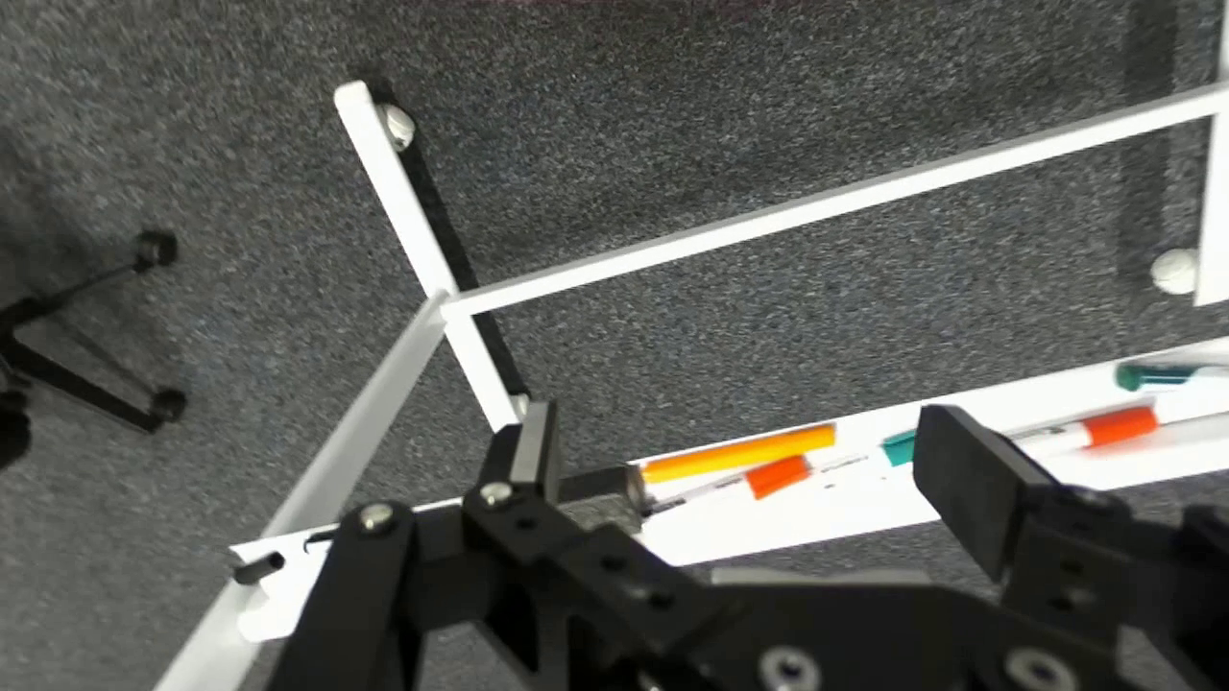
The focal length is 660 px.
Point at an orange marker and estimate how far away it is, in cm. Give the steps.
Pixel: (774, 447)
Edges: (642, 475), (834, 435)
Apparent size = √((834 − 642)² + (475 − 435)²) = 196 px
Actual size ≈ 13.8 cm
Distance from the camera = focal length × actual size ÷ apparent size = 660 × 13.8 ÷ 196 = 46.5 cm
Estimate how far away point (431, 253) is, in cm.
116.4
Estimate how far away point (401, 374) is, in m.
0.964
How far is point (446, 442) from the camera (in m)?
1.491
